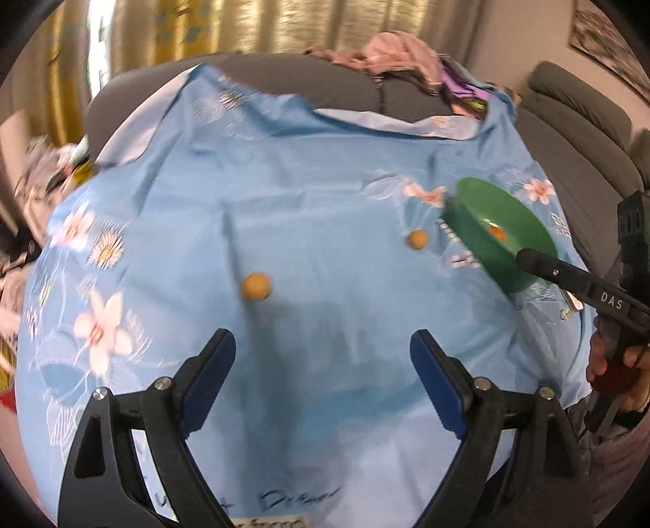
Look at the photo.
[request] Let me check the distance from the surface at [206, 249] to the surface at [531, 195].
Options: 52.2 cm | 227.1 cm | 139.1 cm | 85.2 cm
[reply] 85.2 cm
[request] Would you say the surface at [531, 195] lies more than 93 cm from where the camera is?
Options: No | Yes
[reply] No
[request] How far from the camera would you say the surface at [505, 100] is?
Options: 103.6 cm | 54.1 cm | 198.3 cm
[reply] 54.1 cm
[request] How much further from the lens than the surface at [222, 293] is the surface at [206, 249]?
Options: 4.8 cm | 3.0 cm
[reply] 3.0 cm
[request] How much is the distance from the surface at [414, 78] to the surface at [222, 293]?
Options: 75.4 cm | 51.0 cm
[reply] 75.4 cm
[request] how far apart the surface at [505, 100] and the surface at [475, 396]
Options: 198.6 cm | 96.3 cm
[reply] 96.3 cm
